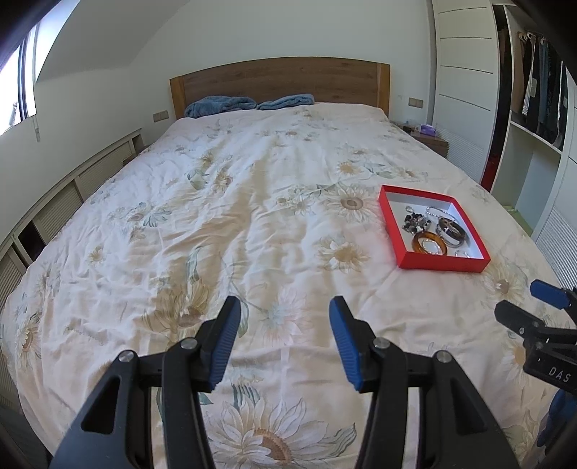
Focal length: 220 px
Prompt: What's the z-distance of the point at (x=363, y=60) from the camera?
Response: 50.0 in

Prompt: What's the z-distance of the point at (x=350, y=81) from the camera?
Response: 55.4 in

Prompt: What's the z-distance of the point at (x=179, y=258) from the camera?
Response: 13.8 in

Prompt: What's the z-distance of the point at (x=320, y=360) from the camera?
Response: 8.8 in

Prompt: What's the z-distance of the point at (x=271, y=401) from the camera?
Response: 7.6 in

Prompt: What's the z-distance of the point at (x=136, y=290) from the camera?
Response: 11.7 in

